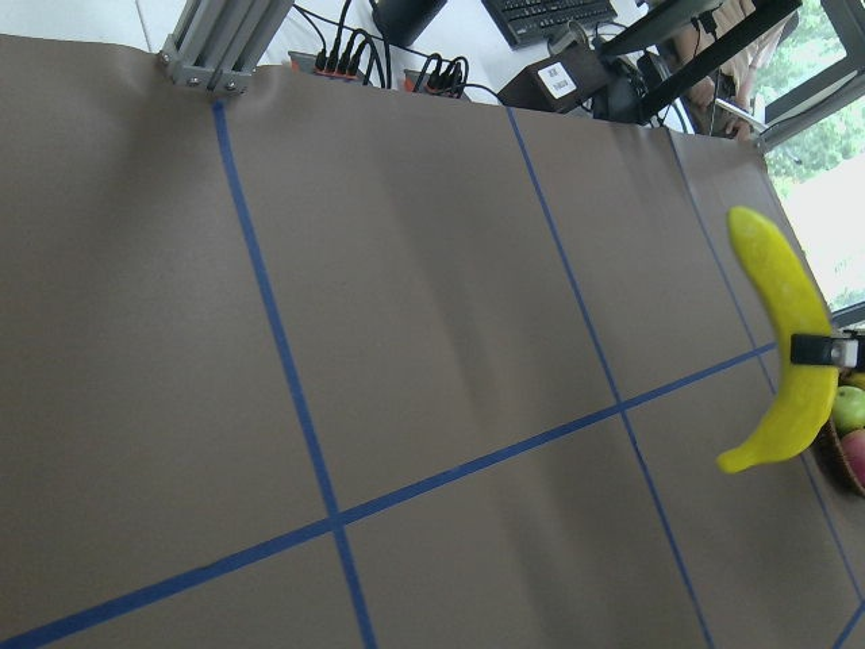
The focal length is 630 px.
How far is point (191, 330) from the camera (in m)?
0.451
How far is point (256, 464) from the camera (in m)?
0.446
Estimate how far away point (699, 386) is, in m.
0.853
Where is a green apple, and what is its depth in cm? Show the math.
Pixel: (848, 409)
Endpoints: (848, 386), (848, 431)
Span in pixels = 431 − 386 = 45 px
Actual span ≈ 7.5 cm
Distance = focal length × actual span ÷ span in pixels = 630 × 7.5 ÷ 45 = 105.0 cm
